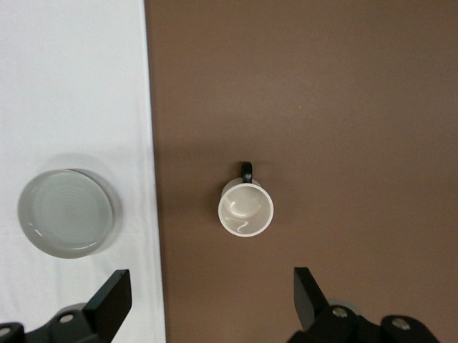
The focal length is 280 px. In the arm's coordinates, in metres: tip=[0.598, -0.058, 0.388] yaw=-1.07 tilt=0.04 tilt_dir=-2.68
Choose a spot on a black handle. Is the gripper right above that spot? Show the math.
Black handle: at (247, 168)
Where the gripper would land: (223, 172)
Gap right in the picture ≈ 0.045 m
Gap up in the picture ≈ 0.012 m
Picture right, in the arm's axes = (cos(yaw), sin(yaw)) = (cos(-1.07), sin(-1.07)) = (0.480, -0.877)
Picture up, in the arm's axes = (-sin(yaw), cos(yaw)) = (0.877, 0.480)
Move = gap right × picture right + gap up × picture up = 0.045 × (0.480, -0.877) + 0.012 × (0.877, 0.480) = (0.032, -0.034) m
New position = tip + move = (0.598, -0.058) + (0.032, -0.034) = (0.630, -0.092) m
Length of the move = √(0.032² + (-0.034)²) = 0.047 m
Lined up (within 0.02 m)? 0.047 ≥ 0.02, so no
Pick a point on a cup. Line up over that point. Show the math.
Cup: at (245, 209)
Where the gripper would land: (223, 172)
Gap right in the picture ≈ 0.044 m
Gap up in the picture ≈ -0.076 m
Picture right, in the arm's axes = (cos(yaw), sin(yaw)) = (cos(-1.07), sin(-1.07)) = (0.480, -0.877)
Picture up, in the arm's axes = (-sin(yaw), cos(yaw)) = (0.877, 0.480)
Move = gap right × picture right + gap up × picture up = 0.044 × (0.480, -0.877) + (-0.076) × (0.877, 0.480) = (-0.046, -0.075) m
New position = tip + move = (0.598, -0.058) + (-0.046, -0.075) = (0.552, -0.133) m
Length of the move = √((-0.046)² + (-0.075)²) = 0.088 m
Lined up before moving (within 0.02 m)? 0.088 ≥ 0.02, so no
